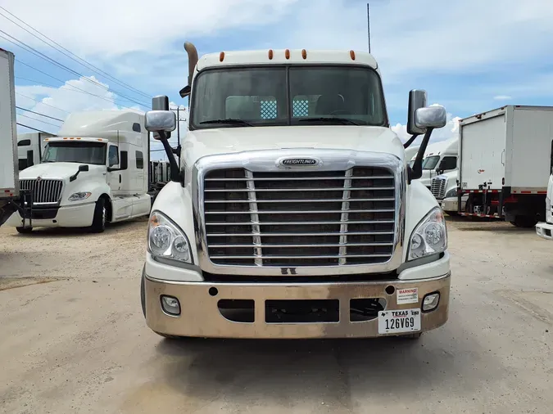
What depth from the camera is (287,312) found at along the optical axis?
3.51 metres

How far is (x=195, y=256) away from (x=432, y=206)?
70.0 inches

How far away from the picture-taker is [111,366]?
12.8 ft

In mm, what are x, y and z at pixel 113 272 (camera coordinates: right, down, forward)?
(-2562, 1037, 7676)

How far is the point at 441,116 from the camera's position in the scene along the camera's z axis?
3.99 metres

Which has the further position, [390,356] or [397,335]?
[390,356]

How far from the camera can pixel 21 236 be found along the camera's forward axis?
1280 centimetres

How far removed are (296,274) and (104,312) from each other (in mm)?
2997

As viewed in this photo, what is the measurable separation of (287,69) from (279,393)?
297 cm

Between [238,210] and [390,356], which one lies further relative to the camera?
[390,356]

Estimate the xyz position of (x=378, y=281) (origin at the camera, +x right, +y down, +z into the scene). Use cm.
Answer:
(69, 50, 331)

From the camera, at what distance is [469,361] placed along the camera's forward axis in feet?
12.9

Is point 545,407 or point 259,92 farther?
point 259,92

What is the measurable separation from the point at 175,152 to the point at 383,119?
2215 mm

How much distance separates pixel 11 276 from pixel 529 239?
11101 millimetres

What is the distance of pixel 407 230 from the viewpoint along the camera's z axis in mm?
3445

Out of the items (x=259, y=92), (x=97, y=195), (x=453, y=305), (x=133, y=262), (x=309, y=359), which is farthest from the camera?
(x=97, y=195)

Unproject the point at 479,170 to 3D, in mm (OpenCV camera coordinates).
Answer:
(6033, -1082, 14500)

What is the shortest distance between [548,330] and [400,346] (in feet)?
5.27

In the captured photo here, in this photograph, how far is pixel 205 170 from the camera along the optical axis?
3338 millimetres

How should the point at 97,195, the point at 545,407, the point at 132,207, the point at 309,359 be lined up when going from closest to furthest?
the point at 545,407 < the point at 309,359 < the point at 97,195 < the point at 132,207

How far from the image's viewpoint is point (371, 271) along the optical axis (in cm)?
338

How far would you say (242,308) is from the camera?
11.0 ft
